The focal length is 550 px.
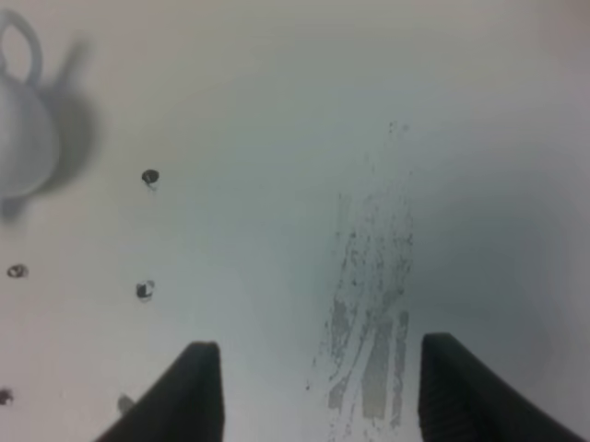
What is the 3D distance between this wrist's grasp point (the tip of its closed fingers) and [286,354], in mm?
218

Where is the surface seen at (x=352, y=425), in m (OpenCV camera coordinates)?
(0.034, 0.116, 0.324)

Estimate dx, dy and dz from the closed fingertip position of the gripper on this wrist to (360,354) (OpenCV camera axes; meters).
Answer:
(0.035, 0.046, 0.211)

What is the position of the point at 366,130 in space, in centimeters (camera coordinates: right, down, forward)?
(4.6, -6.1, 35.5)

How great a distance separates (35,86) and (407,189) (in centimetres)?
24.9

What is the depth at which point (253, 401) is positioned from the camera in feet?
1.08

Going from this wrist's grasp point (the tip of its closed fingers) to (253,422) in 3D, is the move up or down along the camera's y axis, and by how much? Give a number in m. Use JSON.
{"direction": "down", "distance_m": 0.084}

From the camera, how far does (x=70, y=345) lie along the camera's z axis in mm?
337

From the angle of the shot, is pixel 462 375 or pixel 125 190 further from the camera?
pixel 125 190

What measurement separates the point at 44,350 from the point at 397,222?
0.746 ft

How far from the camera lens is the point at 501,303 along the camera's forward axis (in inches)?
13.12

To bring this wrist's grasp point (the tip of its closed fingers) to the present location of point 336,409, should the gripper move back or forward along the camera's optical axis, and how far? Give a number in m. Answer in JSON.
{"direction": "forward", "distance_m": 0.206}

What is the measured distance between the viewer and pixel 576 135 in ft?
1.15

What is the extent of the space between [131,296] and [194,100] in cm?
13.1

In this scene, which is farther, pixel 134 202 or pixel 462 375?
pixel 134 202

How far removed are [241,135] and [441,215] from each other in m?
0.14

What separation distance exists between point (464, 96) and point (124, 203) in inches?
8.88

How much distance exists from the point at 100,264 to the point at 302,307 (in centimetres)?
12.8

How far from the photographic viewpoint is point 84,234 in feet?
1.14

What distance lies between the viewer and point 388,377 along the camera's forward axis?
32.8 centimetres

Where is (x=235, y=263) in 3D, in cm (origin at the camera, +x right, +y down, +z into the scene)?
(-3.6, 2.4, 34.2)

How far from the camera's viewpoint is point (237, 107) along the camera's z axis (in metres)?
0.36

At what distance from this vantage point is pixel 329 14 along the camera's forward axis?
36.9 cm

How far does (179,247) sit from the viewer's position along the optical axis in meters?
0.34
